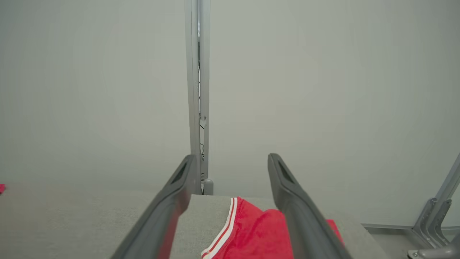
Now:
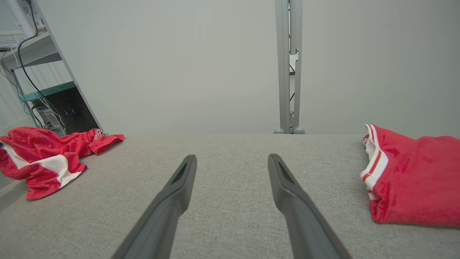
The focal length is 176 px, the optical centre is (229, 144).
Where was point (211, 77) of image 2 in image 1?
[125, 123]
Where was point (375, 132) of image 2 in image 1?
[235, 206]
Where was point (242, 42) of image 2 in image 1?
[158, 99]
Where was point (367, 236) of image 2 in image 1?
out of view
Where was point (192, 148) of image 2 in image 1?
[78, 211]
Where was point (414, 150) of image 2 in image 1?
[253, 224]
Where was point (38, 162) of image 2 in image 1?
out of view
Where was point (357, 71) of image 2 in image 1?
[250, 138]
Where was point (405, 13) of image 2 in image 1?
[280, 103]
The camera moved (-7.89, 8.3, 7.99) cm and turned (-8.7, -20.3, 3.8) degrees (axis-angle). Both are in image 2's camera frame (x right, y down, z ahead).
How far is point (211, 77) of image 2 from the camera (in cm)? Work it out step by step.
Same point in image 1: (125, 123)
Lens distortion: small
Without the rotation = (125, 123) rotated by (8.7, 20.3, -3.8) degrees = (194, 104)
Disparity in y = 104 - 77 = 27 px
Pixels from centre = 104 - 144 = -40 px
Depth = (focal length * move down - pixels from centre * move ahead) / disparity = (176 * 8.3 - (-40) * 7.99) / 27 = (1460.8 - (-319.6)) / 27 = 1780.4 / 27 = 65.9 cm
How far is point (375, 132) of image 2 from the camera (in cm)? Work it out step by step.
Same point in image 1: (235, 206)
Lens distortion: small
Without the rotation = (235, 206) rotated by (8.7, 20.3, -3.8) degrees = (303, 178)
Disparity in x = 303 - 375 = -72 px
Pixels from centre = 303 - 229 = 74 px
Depth = (focal length * move right - pixels from centre * move ahead) / disparity = (176 * (-7.89) - 74 * 7.99) / (-72) = (-1388.64 - 591.26) / (-72) = -1979.9 / (-72) = 27.5 cm
